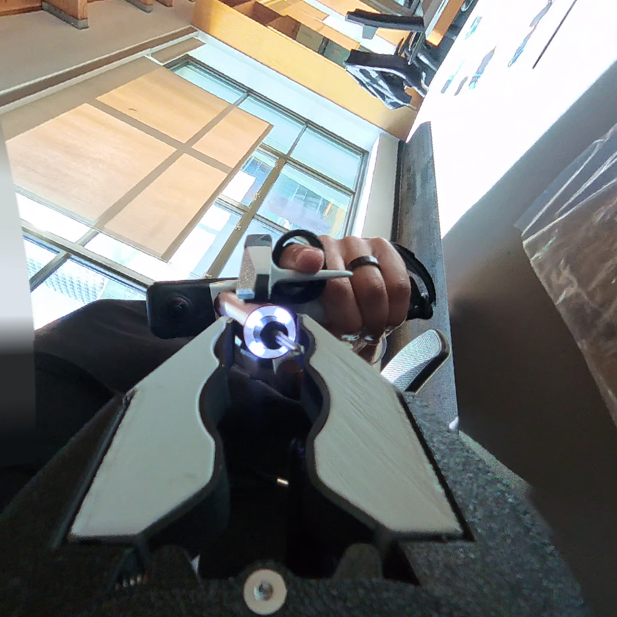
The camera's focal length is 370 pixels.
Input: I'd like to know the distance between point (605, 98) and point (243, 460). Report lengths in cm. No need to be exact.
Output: 32 cm
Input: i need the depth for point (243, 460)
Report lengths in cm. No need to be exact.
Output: 28 cm
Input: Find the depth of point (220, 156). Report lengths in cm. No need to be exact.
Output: 302 cm
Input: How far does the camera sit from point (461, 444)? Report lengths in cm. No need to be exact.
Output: 8 cm
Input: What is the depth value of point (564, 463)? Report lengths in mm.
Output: 139 mm
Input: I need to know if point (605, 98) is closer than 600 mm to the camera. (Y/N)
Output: Y
